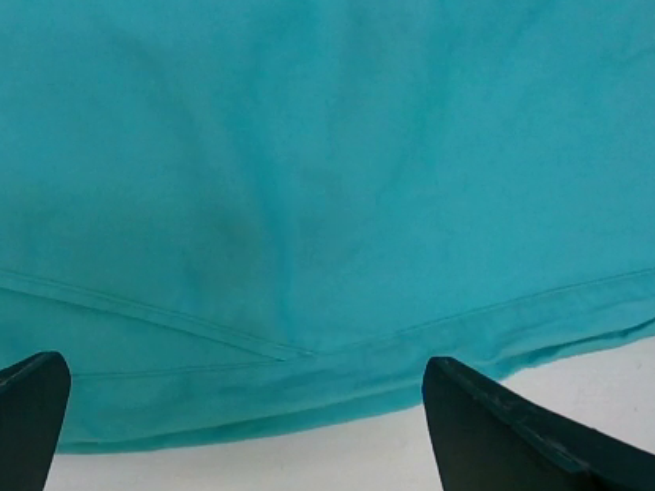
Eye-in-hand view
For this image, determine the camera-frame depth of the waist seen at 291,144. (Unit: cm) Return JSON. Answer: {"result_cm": 26.8}
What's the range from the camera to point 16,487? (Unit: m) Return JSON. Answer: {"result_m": 0.111}
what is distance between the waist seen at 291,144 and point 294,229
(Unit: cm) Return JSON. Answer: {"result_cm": 3.7}
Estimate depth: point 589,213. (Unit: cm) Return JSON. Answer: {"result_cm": 31.8}
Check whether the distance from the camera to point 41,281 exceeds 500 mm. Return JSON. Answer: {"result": false}
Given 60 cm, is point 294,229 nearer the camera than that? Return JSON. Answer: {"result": true}
